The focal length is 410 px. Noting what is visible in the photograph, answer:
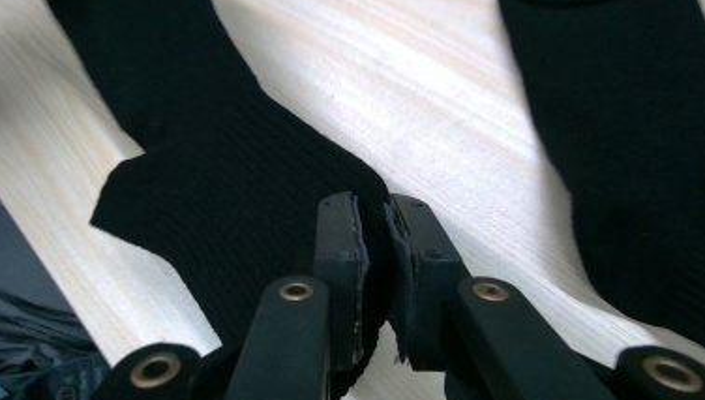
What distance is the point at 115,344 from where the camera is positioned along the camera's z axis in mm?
179

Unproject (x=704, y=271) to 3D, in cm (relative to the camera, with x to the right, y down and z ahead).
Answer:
(11.9, 2.4, 14.3)

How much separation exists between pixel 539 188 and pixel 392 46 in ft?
0.349

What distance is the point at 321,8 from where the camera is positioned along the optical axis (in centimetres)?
24.0

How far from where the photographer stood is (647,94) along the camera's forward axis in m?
0.184

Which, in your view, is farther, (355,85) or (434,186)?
(355,85)

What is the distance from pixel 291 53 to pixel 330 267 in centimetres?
18.2

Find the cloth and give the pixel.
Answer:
(218, 166)

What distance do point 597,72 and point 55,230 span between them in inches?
11.06

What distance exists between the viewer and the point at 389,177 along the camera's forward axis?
0.191 meters

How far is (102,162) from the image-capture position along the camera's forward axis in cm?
22.1

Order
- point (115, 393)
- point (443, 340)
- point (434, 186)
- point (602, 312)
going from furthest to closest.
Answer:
point (434, 186) → point (602, 312) → point (443, 340) → point (115, 393)

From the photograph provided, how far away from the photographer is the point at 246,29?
244 mm

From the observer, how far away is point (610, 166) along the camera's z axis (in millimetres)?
172

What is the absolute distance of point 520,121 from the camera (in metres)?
0.191

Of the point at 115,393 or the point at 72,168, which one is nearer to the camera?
the point at 115,393

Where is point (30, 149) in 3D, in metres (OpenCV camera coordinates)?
(-0.192, -0.030, 0.234)

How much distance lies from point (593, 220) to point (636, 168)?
0.105 feet
